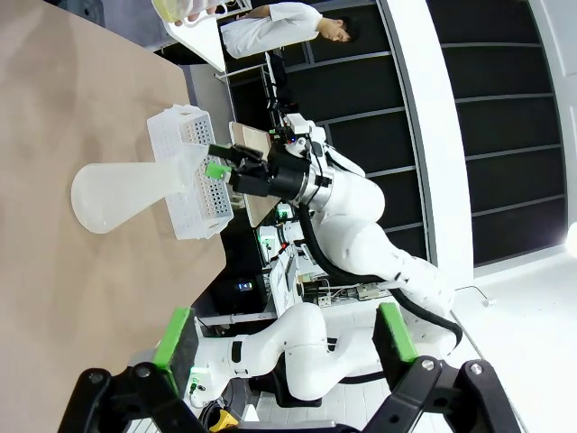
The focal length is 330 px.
Input: What depth would a depth sensor at the camera report for pixel x=348, y=116?
1: 639 cm 2: 305 cm 3: 442 cm
Output: 3
Input: Estimate the camera's range to the flask at x=123, y=194.
1: 31 cm 2: 83 cm 3: 137 cm 4: 51 cm
Output: 4
Input: Distance from camera to pixel x=242, y=289: does it exceed 200 cm?
1: Yes 2: No
Output: 1
Input: Any idea how far the flask at x=123, y=194 is from pixel x=430, y=141?
1: 206 cm 2: 895 cm 3: 429 cm 4: 1866 cm
Output: 3
Input: When you look at this photo, can you tell me which of the two, pixel x=237, y=32 or pixel x=62, y=105, is positioned farther away from the camera that took it?
1: pixel x=62, y=105 2: pixel x=237, y=32
Output: 2
Input: depth of pixel x=62, y=94
1: 146 cm 2: 37 cm 3: 74 cm
Output: 2
Input: Can you tell how far pixel x=430, y=141 is from the camera?
1: 103 cm 2: 798 cm 3: 403 cm 4: 204 cm
Output: 3
